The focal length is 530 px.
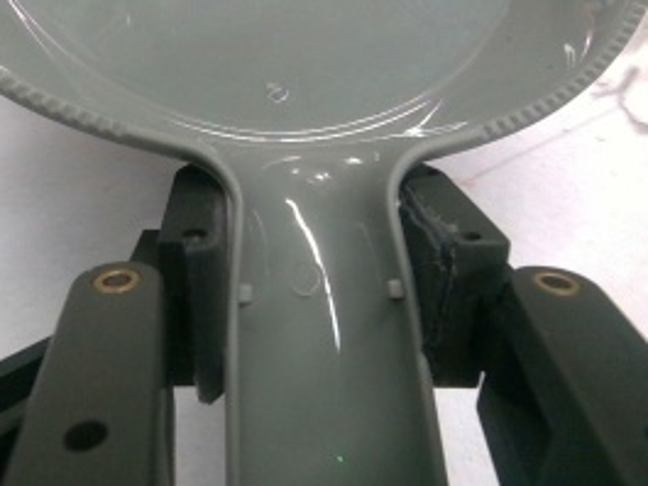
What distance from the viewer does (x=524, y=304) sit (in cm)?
7.6

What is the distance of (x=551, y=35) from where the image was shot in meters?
0.130

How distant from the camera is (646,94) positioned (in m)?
0.229

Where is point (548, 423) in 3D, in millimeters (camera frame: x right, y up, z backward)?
(27, -22, -67)

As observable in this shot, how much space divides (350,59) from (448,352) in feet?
0.252

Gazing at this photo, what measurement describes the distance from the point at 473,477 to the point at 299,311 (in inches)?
3.63

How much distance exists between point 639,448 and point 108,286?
0.219 feet

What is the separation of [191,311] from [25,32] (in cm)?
8.0

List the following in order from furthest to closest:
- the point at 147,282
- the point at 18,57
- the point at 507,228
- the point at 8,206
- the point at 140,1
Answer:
the point at 507,228
the point at 8,206
the point at 140,1
the point at 18,57
the point at 147,282

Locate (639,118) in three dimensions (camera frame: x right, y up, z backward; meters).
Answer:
(0.123, 0.049, -0.222)

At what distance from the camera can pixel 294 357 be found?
0.282 ft

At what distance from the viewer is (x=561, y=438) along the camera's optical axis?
6.3 cm

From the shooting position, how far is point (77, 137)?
166 mm

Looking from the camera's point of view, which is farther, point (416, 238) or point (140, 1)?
point (140, 1)

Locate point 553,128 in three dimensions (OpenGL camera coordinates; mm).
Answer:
(87, 44, -211)

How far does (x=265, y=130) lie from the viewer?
12.2cm

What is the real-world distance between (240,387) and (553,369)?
0.145 ft

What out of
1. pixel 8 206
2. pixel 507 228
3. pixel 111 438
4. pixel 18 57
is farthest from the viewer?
pixel 507 228

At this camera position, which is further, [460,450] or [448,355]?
[460,450]

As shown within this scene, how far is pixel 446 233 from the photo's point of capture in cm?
8.6

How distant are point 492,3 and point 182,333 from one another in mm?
114

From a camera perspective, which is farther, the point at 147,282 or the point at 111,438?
the point at 147,282

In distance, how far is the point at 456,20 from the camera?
0.137 m
